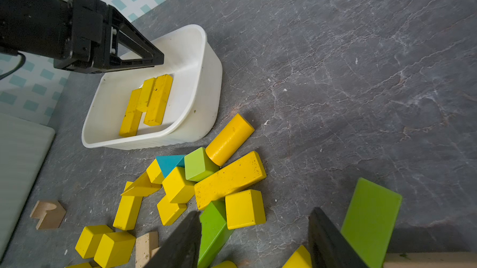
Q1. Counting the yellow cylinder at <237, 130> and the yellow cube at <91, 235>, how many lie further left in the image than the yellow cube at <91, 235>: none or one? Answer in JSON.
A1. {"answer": "none"}

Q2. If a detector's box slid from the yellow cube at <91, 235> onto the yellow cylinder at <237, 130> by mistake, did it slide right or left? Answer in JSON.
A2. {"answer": "right"}

